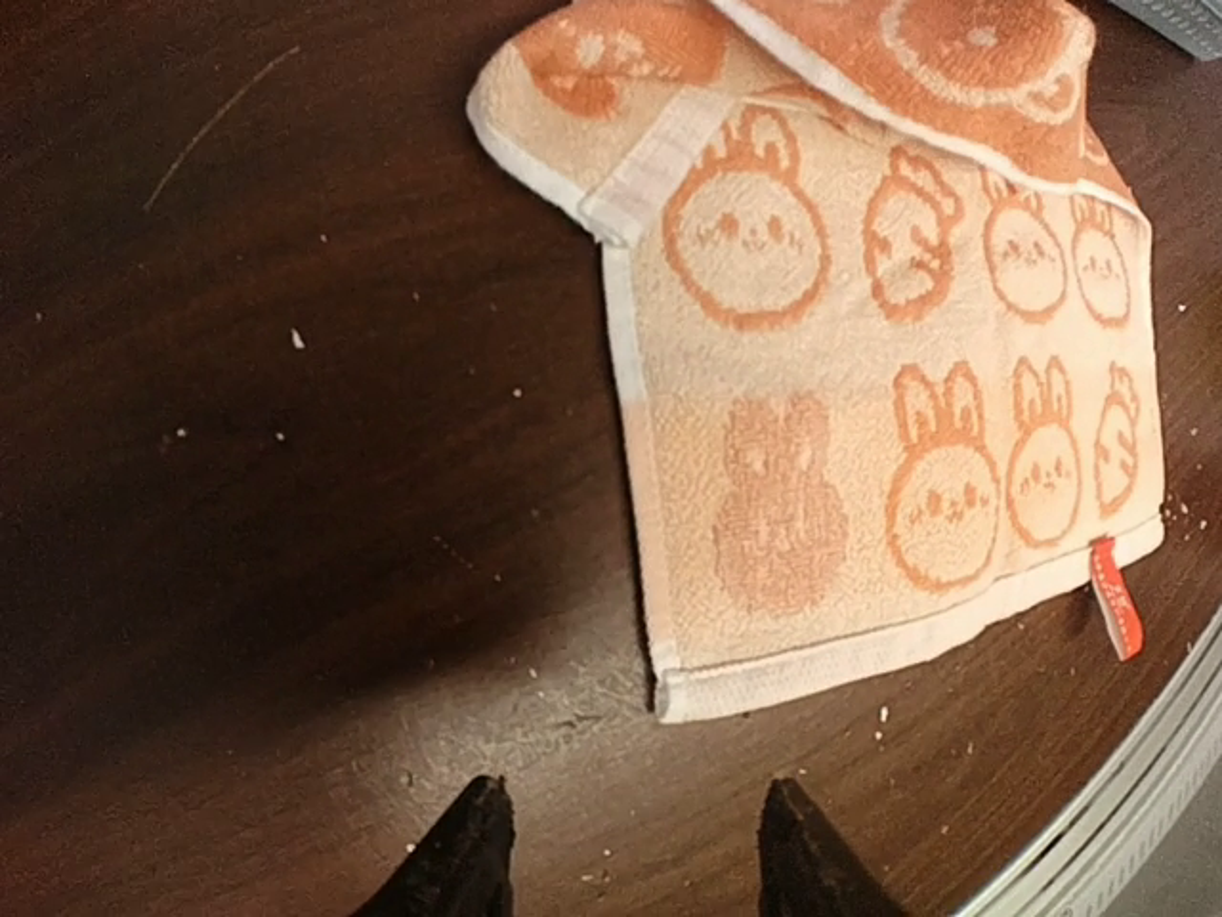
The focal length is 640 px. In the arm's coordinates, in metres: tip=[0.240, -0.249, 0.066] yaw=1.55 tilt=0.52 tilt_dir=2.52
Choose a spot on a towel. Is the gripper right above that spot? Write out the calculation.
Towel: pixel (863, 218)
Going straight down, the gripper lands at: (558, 696)
Offset right in the picture ~ 0.087 m
Offset up in the picture ~ 0.130 m
Picture right, in the arm's axes = (cos(yaw), sin(yaw)) = (cos(1.55), sin(1.55)) = (0.021, 1.000)
Picture up, in the arm's axes = (-sin(yaw), cos(yaw)) = (-1.000, 0.021)
Move = offset right * picture right + offset up * picture up = 0.087 * (0.021, 1.000) + 0.130 * (-1.000, 0.021) = (-0.128, 0.090) m
Target = tip + move = (0.240, -0.249) + (-0.128, 0.090) = (0.112, -0.159) m
Distance to move = sqrt((-0.128)**2 + 0.090**2) = 0.156 m
Lined up (within 0.02 m)? 0.156 >= 0.02, so no
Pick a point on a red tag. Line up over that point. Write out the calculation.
Red tag: pixel (1114, 597)
Going straight down, the gripper lands at: (558, 696)
Offset right in the picture ~ 0.216 m
Offset up in the picture ~ 0.007 m
Picture right, in the arm's axes = (cos(yaw), sin(yaw)) = (cos(1.55), sin(1.55)) = (0.021, 1.000)
Picture up, in the arm's axes = (-sin(yaw), cos(yaw)) = (-1.000, 0.021)
Move = offset right * picture right + offset up * picture up = 0.216 * (0.021, 1.000) + 0.007 * (-1.000, 0.021) = (-0.002, 0.216) m
Target = tip + move = (0.240, -0.249) + (-0.002, 0.216) = (0.238, -0.033) m
Distance to move = sqrt((-0.002)**2 + 0.216**2) = 0.216 m
Lined up to begin with (within 0.02 m)? 0.216 >= 0.02, so no
